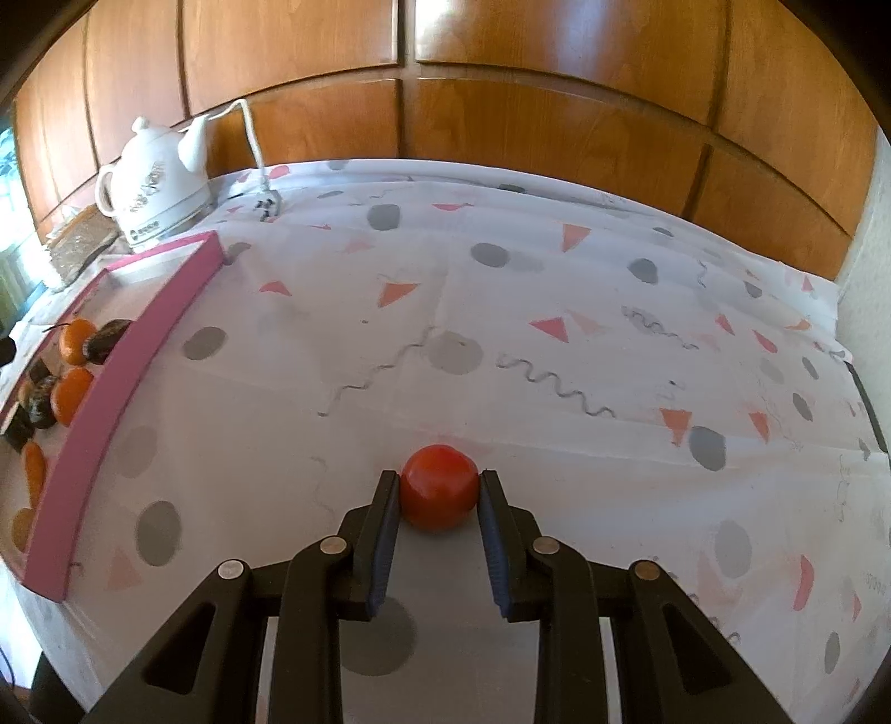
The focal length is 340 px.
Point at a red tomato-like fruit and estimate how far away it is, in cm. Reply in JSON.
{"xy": [440, 481], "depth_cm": 11.1}
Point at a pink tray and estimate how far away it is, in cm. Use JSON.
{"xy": [146, 325], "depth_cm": 15.8}
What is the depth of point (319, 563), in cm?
7.0
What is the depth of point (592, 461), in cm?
14.2
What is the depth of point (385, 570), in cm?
8.3
